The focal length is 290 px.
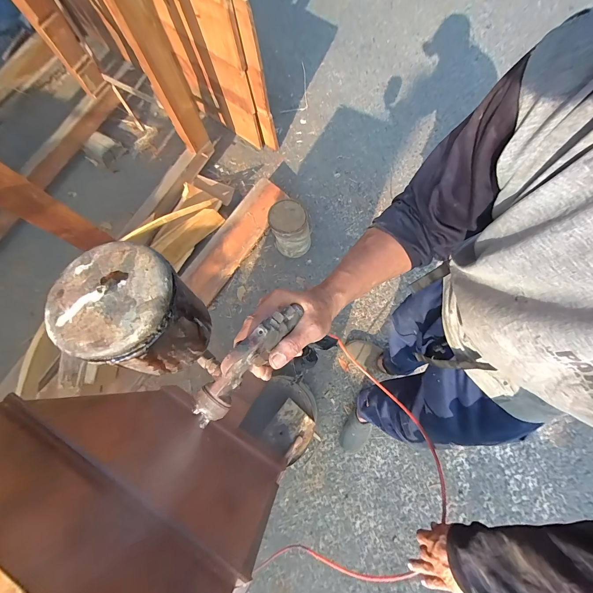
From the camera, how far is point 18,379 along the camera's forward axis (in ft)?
4.158

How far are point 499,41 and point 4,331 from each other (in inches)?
134.27

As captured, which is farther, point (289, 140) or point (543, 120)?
point (289, 140)

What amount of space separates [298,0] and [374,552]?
3119 mm

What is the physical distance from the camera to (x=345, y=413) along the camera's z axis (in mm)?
1263

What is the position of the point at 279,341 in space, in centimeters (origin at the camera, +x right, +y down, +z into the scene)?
(-1.8, 4.7, 30.6)

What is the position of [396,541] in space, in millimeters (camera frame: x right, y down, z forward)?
(401, 979, 1153)

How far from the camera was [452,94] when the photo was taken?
1752 mm

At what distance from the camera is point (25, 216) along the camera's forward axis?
0.985 m

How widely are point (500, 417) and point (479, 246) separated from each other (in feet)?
1.257

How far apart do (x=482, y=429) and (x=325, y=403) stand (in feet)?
2.592

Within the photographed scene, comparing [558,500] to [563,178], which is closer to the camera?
[563,178]

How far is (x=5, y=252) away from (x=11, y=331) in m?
0.483

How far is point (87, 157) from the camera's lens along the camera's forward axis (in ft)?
5.929

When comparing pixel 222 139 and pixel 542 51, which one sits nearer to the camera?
pixel 542 51

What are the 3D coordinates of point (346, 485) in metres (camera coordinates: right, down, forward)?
(0.207, 0.782, 1.194)

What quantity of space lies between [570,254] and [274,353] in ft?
0.853

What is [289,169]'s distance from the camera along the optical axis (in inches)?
65.25

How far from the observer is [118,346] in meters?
0.164

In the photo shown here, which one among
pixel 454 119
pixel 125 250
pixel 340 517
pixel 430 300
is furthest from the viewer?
pixel 454 119

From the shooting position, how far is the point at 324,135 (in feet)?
5.633

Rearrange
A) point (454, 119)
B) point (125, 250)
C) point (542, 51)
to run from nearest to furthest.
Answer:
point (125, 250)
point (542, 51)
point (454, 119)

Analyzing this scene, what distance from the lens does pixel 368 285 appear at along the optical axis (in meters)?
0.395
